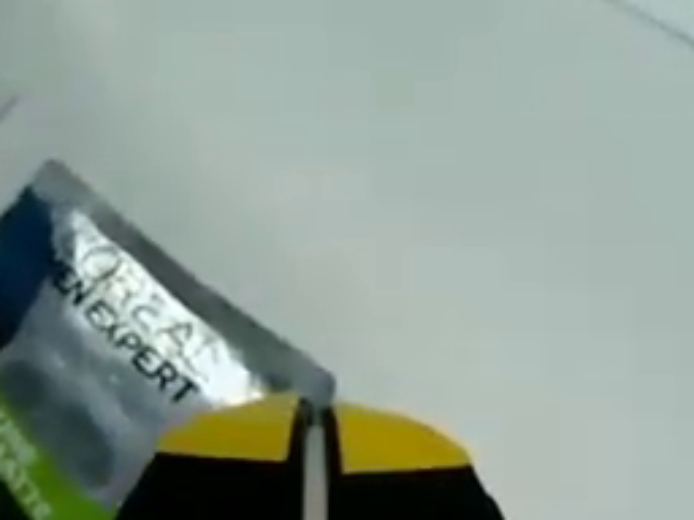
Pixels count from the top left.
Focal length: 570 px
[INFO] distant one of the point at (407, 326), the point at (622, 63): the point at (622, 63)
[INFO] distant one of the point at (679, 429), the point at (375, 6): the point at (375, 6)
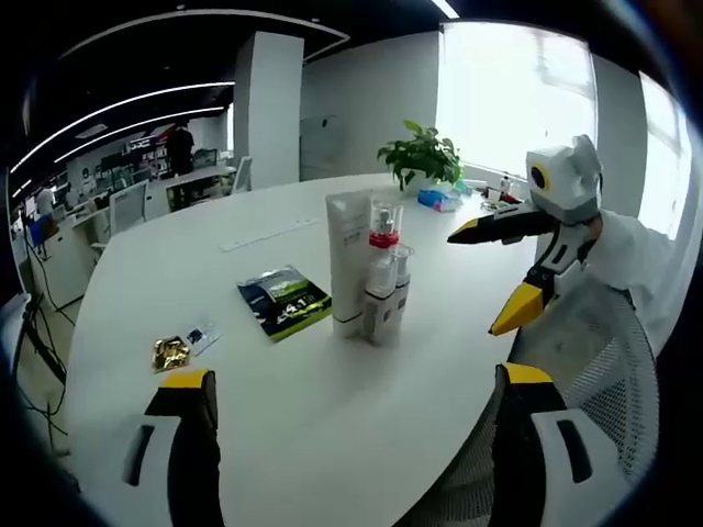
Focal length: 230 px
[INFO] distant one of the point at (529, 138), the point at (266, 203): the point at (529, 138)
[INFO] distant one of the point at (348, 146), the point at (486, 373): the point at (348, 146)
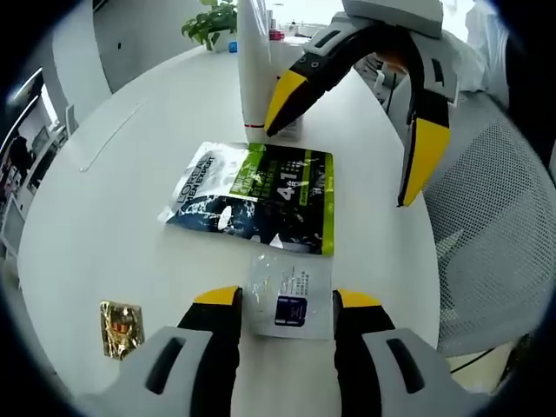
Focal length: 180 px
[INFO] distant one of the point at (421, 285), the point at (383, 152): the point at (383, 152)
[INFO] distant one of the point at (367, 61), the point at (228, 218): the point at (367, 61)
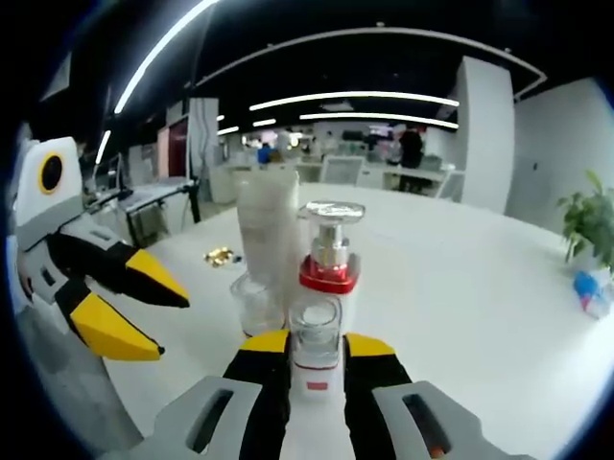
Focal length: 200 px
[INFO] distant one of the point at (434, 94), the point at (336, 210): the point at (434, 94)
[INFO] distant one of the point at (410, 188), the point at (356, 148): the point at (356, 148)
